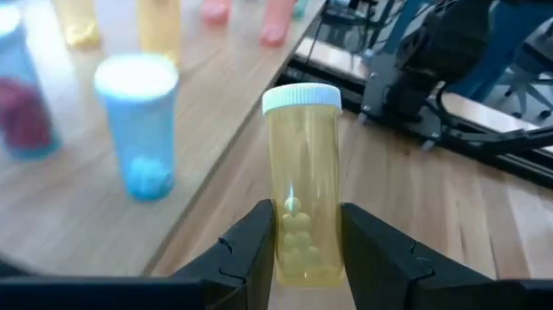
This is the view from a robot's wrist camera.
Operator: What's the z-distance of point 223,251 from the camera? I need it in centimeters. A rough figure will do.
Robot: 7 cm
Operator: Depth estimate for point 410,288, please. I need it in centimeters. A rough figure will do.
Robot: 6 cm
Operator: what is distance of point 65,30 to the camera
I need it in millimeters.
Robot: 204 mm
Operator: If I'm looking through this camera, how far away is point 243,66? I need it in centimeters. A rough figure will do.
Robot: 23 cm
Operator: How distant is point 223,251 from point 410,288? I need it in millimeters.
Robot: 39 mm
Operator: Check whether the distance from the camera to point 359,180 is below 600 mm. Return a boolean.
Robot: True
